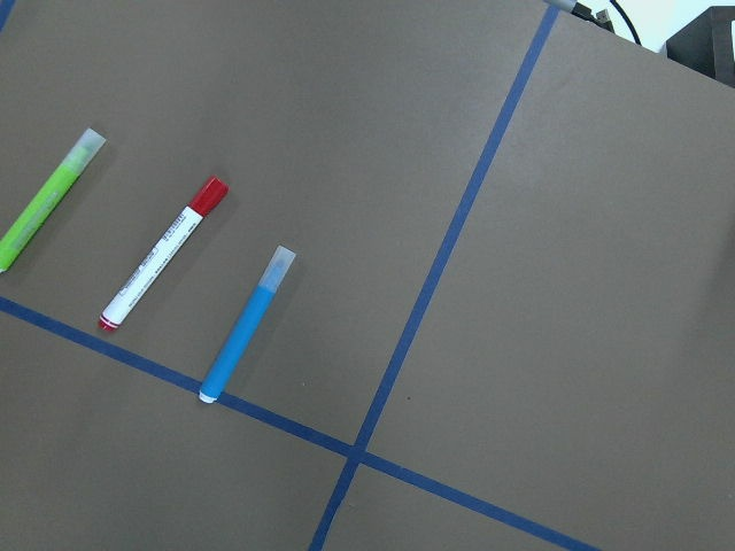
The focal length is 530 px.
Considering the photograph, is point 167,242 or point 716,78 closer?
point 167,242

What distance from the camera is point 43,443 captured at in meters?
0.409

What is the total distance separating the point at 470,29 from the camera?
43.6 cm

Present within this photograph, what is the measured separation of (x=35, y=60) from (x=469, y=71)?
1.140 ft

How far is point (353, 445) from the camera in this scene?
0.422 meters

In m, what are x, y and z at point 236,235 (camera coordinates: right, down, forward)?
(-0.105, -0.030, 0.422)

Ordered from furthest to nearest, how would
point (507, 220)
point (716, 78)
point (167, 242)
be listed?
point (716, 78)
point (507, 220)
point (167, 242)

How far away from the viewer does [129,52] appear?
0.422 meters

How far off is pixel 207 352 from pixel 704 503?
423 millimetres

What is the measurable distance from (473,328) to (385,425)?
4.13 inches

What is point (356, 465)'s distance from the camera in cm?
42.1

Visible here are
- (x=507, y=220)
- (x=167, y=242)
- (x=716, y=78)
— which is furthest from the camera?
(x=716, y=78)

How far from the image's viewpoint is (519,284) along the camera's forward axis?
1.416 ft

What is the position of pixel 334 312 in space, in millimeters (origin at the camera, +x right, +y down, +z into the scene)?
(-26, 31, 424)

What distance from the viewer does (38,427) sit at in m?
0.409

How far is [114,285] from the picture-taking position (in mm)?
416

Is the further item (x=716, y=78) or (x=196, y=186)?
(x=716, y=78)

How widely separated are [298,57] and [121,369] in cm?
28.4

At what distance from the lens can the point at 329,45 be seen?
430 mm

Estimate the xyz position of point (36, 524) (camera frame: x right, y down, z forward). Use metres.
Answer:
(-0.256, 0.194, 0.407)

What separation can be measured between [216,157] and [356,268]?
142 mm

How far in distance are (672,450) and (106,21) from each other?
1.888 ft
